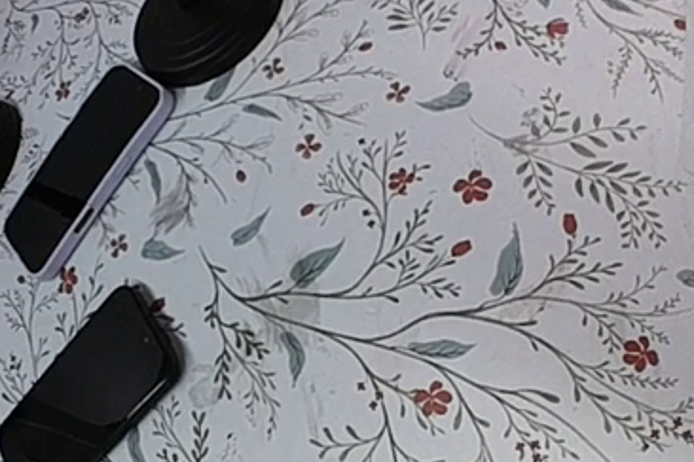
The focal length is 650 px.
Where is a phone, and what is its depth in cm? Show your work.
Pixel: (120, 116)
Edge pixels: (21, 258), (147, 78)
Size in pixels = sqrt((147 - 21)^2 + (258 - 78)^2) = 220 px
True size ≈ 14.6 cm
Distance = focal length * true size / size in pixels = 650 * 14.6 / 220 = 43.1 cm
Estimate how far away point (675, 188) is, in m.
0.23
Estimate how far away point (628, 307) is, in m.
0.23
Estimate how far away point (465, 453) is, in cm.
24.8
